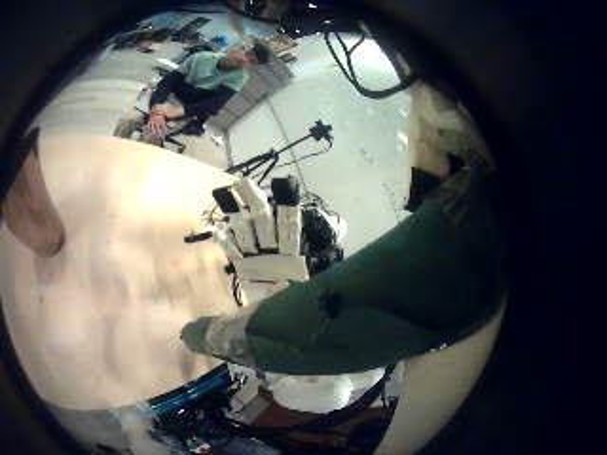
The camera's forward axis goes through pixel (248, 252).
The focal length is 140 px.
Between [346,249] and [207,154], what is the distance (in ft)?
5.764

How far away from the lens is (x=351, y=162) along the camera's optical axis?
870mm

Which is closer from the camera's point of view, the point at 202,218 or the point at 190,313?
the point at 190,313

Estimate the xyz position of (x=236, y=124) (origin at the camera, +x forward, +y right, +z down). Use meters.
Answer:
(1.619, -0.210, -1.891)

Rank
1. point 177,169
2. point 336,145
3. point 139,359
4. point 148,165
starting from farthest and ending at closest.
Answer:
point 336,145 > point 177,169 > point 148,165 > point 139,359

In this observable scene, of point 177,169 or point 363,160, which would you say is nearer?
point 177,169

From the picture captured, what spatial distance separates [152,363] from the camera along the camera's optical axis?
0.829 ft

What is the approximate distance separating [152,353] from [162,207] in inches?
15.95

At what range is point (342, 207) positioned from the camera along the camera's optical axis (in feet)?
3.188

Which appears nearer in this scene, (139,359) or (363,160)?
(139,359)

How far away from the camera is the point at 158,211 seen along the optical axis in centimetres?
35.8

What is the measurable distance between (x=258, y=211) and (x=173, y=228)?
1.149 feet

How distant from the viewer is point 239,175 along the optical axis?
4.748ft

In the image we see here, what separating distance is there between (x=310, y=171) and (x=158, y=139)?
1260 millimetres

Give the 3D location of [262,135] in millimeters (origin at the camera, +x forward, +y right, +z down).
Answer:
(1377, 145, -1391)

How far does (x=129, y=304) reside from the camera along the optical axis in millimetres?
259

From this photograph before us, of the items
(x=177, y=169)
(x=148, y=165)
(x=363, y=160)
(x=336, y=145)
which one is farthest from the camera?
(x=336, y=145)

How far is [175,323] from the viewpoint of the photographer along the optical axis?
335mm

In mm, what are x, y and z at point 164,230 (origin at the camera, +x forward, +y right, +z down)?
(366, -247, -64)

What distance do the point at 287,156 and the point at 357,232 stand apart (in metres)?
0.988

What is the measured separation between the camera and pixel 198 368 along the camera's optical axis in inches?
13.30

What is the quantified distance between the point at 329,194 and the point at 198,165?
101.5 cm

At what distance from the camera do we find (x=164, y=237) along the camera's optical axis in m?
0.362
